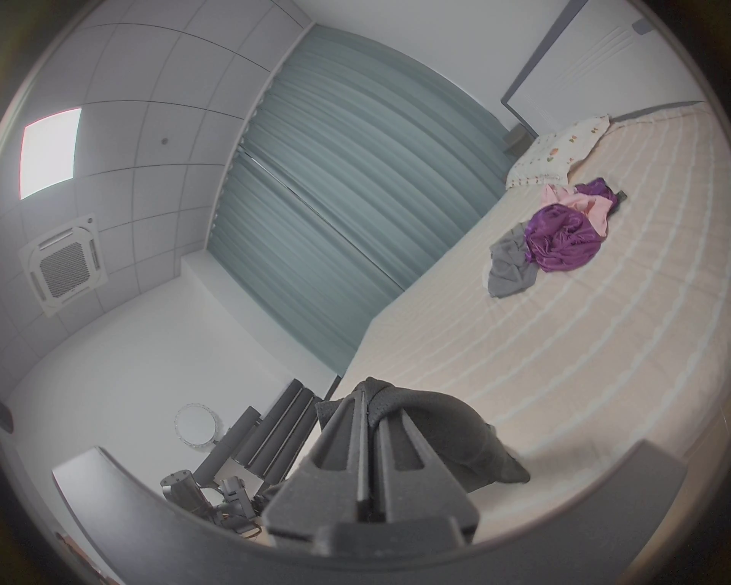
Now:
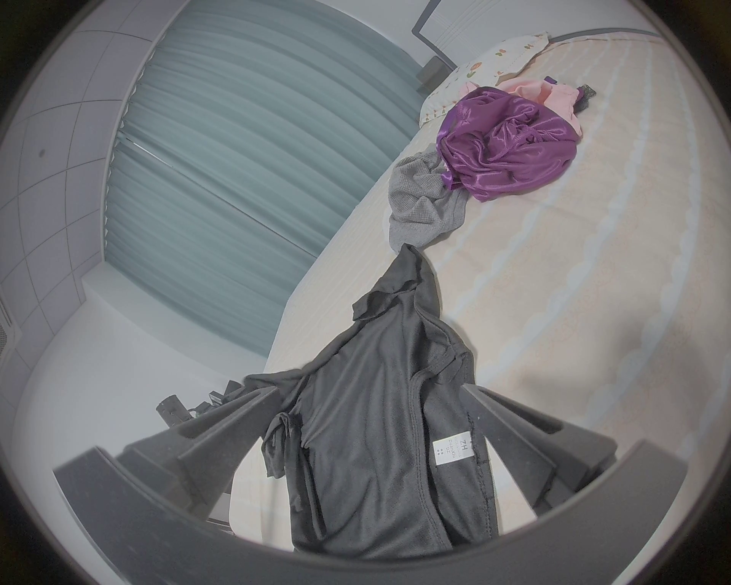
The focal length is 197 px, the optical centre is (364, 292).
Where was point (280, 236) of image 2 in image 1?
[373, 264]
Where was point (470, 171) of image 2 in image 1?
[540, 255]
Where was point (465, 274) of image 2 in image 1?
[531, 311]
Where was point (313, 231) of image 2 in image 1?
[403, 266]
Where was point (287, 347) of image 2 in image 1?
[381, 353]
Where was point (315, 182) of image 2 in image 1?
[411, 225]
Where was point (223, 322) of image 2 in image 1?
[302, 327]
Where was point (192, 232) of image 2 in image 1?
[298, 246]
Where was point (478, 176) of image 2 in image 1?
[544, 259]
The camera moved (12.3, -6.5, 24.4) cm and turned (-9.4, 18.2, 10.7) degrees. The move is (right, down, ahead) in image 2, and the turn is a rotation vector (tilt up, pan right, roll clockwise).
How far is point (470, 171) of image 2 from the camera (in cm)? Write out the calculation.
Match in image 1: (540, 255)
Lens distortion: too large to triangulate
Depth by eye ≈ 21.8 cm
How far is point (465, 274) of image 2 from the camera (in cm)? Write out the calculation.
Match in image 1: (531, 311)
Lens distortion: too large to triangulate
Depth by eye ≈ 21.5 cm
